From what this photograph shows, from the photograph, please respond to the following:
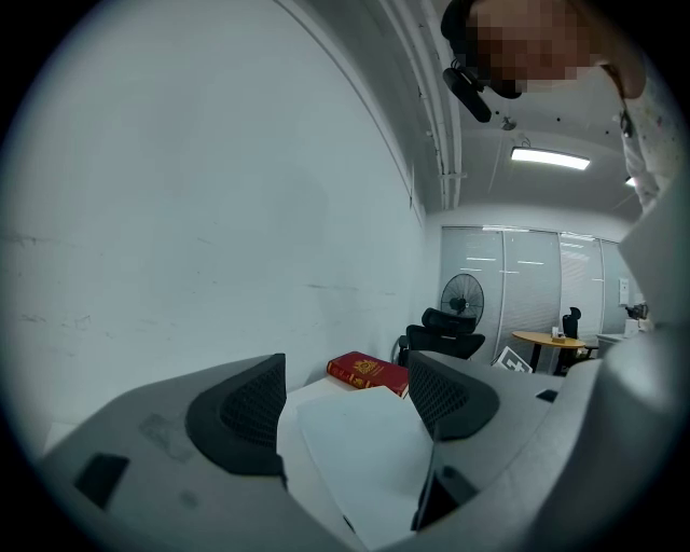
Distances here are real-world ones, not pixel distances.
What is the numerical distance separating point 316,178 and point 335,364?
63.6 cm

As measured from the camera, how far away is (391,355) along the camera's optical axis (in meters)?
1.382

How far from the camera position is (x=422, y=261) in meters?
2.365

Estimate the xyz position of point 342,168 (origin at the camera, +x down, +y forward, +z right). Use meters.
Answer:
(-0.438, 0.601, -0.017)

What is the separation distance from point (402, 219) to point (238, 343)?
56.87 inches

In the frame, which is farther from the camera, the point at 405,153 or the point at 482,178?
the point at 482,178

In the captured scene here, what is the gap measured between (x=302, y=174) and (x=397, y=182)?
3.457 feet

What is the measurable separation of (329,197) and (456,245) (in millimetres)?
2620

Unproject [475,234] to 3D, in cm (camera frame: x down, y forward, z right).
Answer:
(-66.5, 222.6, 213.0)

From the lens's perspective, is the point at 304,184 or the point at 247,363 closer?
the point at 247,363

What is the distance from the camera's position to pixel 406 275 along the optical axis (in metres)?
1.574

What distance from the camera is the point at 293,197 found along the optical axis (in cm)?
42.8

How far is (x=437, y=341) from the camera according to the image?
2.884ft

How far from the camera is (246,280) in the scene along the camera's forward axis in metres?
0.336

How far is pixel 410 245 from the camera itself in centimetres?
163.3

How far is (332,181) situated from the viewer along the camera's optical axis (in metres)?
0.560

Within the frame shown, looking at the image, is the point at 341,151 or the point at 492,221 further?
the point at 492,221

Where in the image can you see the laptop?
(361, 452)
